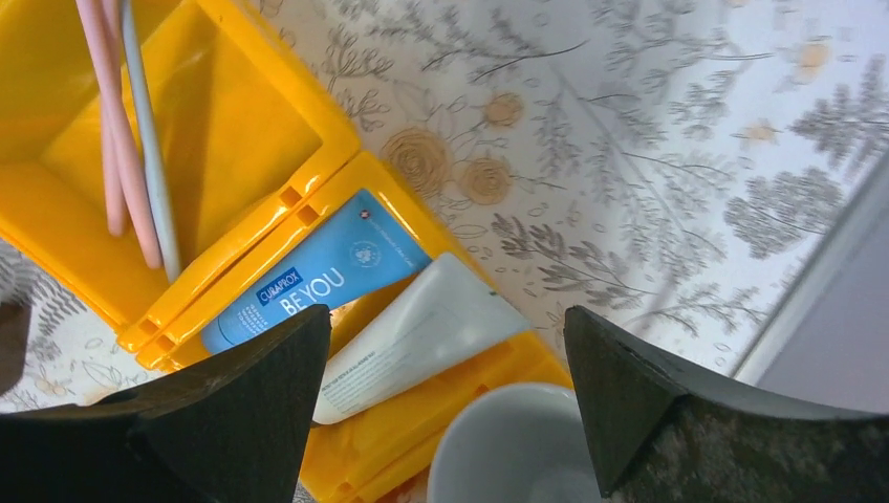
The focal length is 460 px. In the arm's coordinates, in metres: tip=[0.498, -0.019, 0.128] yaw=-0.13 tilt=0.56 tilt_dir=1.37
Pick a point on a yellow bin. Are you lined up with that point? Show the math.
Yellow bin: pixel (269, 165)
Spot straight below the gripper: (443, 270)
Offset right in the picture ≈ -0.092 m
Offset up in the picture ≈ 0.034 m
Picture right, in the arm's axes = (cos(yaw), sin(yaw)) = (cos(-0.13), sin(-0.13)) = (0.992, -0.130)
Picture up, in the arm's axes = (-sin(yaw), cos(yaw)) = (0.130, 0.992)
Move = offset right × picture right + offset up × picture up = -0.092 × (0.992, -0.130) + 0.034 × (0.130, 0.992) = (-0.087, 0.046) m
Target = tip + move = (0.498, -0.019) + (-0.087, 0.046) = (0.411, 0.027) m
Length of the move = √((-0.087)² + 0.046²) = 0.098 m
Lined up (within 0.02 m)? 0.098 ≥ 0.02, so no
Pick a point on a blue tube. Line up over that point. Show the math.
Blue tube: pixel (360, 254)
Spot straight below the gripper: (443, 270)
Offset right in the picture ≈ -0.037 m
Offset up in the picture ≈ 0.002 m
Picture right, in the arm's axes = (cos(yaw), sin(yaw)) = (cos(-0.13), sin(-0.13)) = (0.992, -0.130)
Picture up, in the arm's axes = (-sin(yaw), cos(yaw)) = (0.130, 0.992)
Move = offset right × picture right + offset up × picture up = -0.037 × (0.992, -0.130) + 0.002 × (0.130, 0.992) = (-0.036, 0.007) m
Target = tip + move = (0.498, -0.019) + (-0.036, 0.007) = (0.462, -0.012) m
Length of the move = √((-0.036)² + 0.007²) = 0.037 m
Lined up before the move (within 0.02 m)? 0.037 ≥ 0.02, so no
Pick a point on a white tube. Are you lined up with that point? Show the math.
White tube: pixel (449, 316)
Spot straight below the gripper: (443, 270)
Offset right in the picture ≈ 0.003 m
Offset up in the picture ≈ -0.021 m
Picture right, in the arm's axes = (cos(yaw), sin(yaw)) = (cos(-0.13), sin(-0.13)) = (0.992, -0.130)
Picture up, in the arm's axes = (-sin(yaw), cos(yaw)) = (0.130, 0.992)
Move = offset right × picture right + offset up × picture up = 0.003 × (0.992, -0.130) + (-0.021) × (0.130, 0.992) = (0.000, -0.021) m
Target = tip + move = (0.498, -0.019) + (0.000, -0.021) = (0.498, -0.040) m
Length of the move = √(0.000² + (-0.021)²) = 0.021 m
Lined up (within 0.02 m)? 0.021 ≥ 0.02, so no
